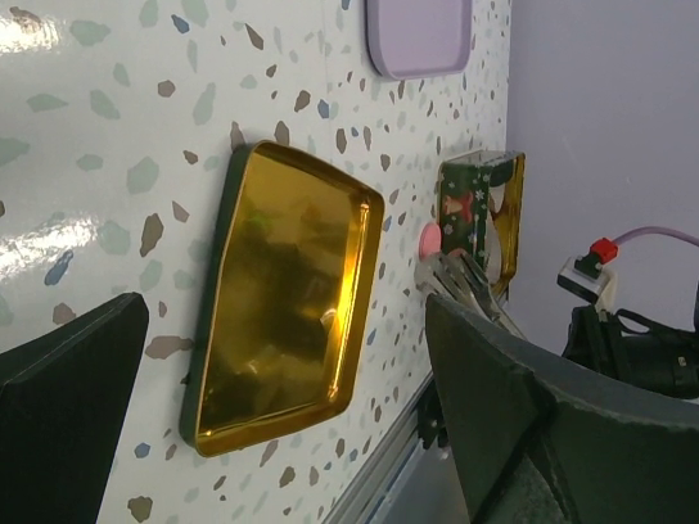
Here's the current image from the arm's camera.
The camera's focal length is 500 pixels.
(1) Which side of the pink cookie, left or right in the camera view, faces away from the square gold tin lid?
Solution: right
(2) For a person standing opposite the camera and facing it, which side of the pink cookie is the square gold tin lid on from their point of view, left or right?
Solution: right
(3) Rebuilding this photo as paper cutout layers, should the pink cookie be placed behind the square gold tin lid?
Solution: yes
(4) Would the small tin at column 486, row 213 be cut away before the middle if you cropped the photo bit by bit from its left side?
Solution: no
